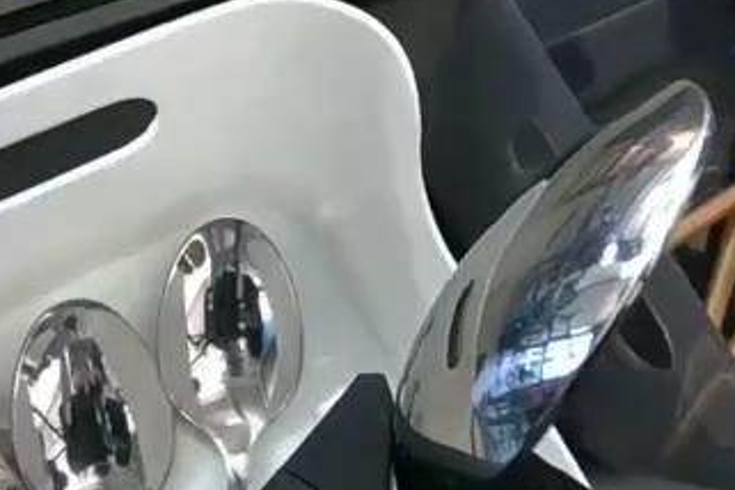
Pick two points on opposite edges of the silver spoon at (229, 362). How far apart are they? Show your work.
Real size ≈ 2.9 cm
Endpoints: (161, 370), (300, 354)
Size in the image = √((300 - 161)² + (370 - 354)²) = 140 px
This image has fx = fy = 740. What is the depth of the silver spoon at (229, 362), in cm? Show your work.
Distance from the camera = focal length × real size / size in the image = 740 × 2.9 / 140 = 15.3 cm
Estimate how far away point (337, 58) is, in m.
0.127
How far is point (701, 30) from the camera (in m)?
0.235
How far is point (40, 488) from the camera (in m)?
0.142
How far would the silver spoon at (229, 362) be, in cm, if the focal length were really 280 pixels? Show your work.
Distance from the camera = focal length × real size / size in the image = 280 × 2.9 / 140 = 5.8 cm
